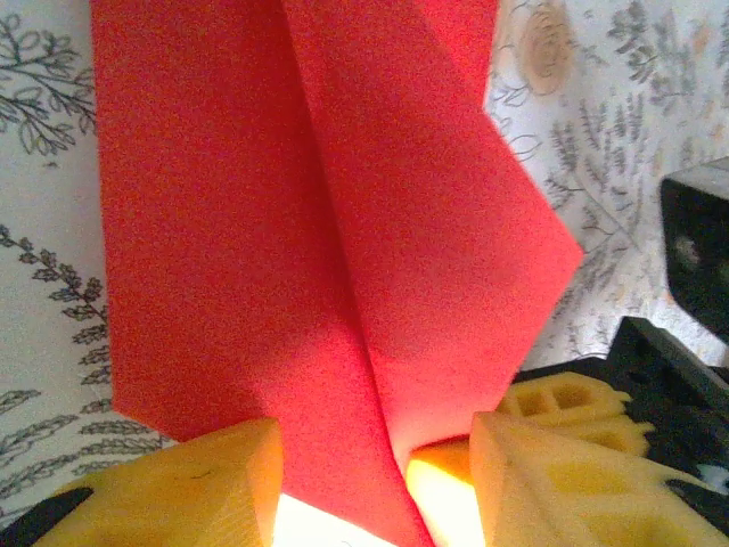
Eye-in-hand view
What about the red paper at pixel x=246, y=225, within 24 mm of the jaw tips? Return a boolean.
false

